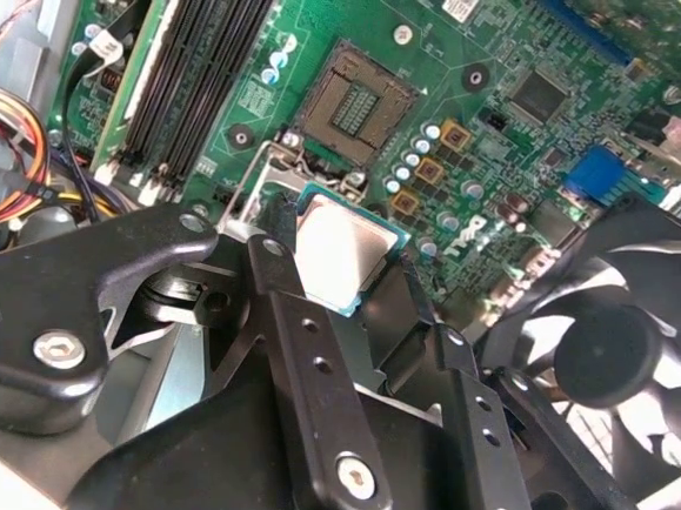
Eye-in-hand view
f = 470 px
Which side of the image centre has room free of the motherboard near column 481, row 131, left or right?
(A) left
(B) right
(A) left
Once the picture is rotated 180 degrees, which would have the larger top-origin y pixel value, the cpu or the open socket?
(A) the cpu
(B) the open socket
(B) the open socket
